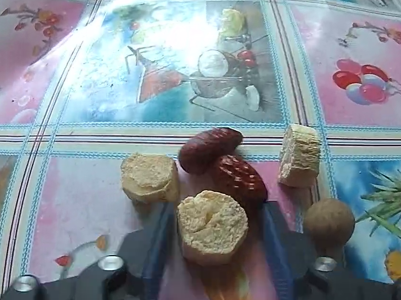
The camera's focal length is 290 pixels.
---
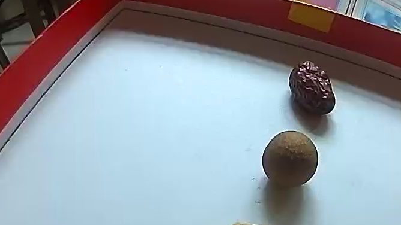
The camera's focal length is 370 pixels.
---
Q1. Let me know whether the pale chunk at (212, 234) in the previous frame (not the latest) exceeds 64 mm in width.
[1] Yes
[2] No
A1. 2

